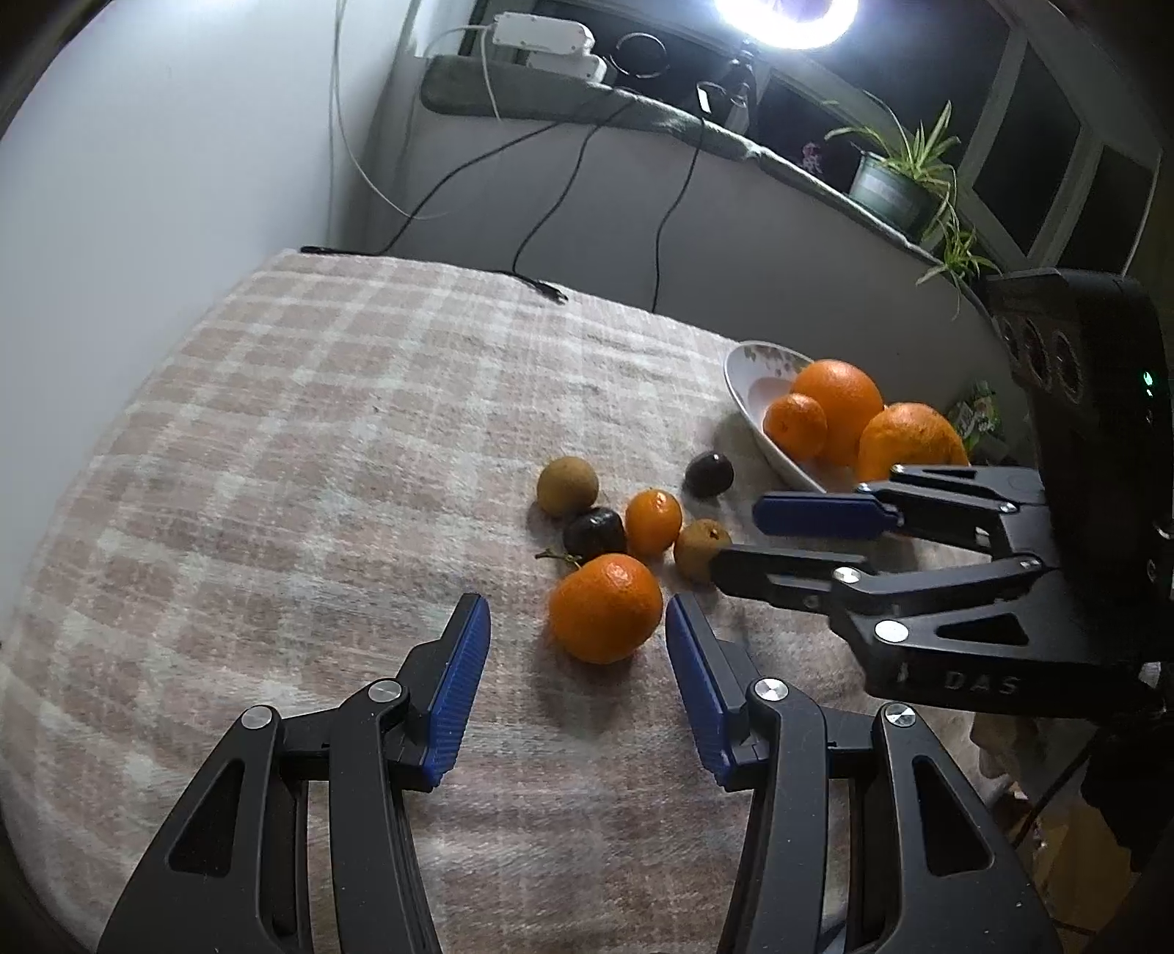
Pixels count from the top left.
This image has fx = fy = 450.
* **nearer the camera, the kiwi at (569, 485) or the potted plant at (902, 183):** kiwi
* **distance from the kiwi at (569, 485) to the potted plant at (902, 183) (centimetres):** 79
